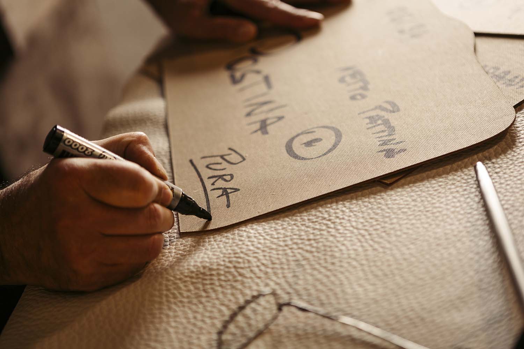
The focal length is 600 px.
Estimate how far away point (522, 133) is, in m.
0.432
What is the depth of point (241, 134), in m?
0.511
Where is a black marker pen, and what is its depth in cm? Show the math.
Pixel: (89, 148)
Endpoints: (48, 134), (210, 214)
Apparent span = sqrt((210 - 48)**2 + (214 - 134)**2) = 181 px
True span ~ 12.5 cm
Distance = focal length * true span / apparent span = 600 * 12.5 / 181 = 41.4 cm
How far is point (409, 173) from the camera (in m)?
0.430
